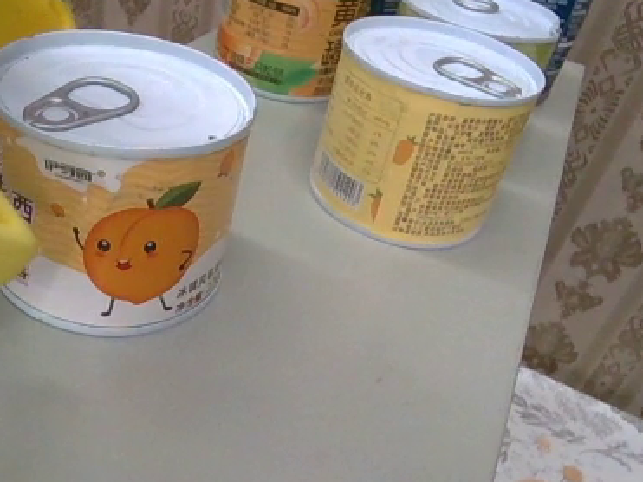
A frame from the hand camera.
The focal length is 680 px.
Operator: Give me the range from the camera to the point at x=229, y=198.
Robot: 0.191m
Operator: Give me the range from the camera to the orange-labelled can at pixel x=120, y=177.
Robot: 0.159m
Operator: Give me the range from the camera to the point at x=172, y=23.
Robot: 0.757m
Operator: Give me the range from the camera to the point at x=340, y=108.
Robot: 0.255m
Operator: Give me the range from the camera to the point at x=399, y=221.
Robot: 0.258m
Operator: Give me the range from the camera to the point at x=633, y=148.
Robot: 0.647m
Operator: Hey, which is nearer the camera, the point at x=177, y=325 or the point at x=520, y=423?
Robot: the point at x=177, y=325
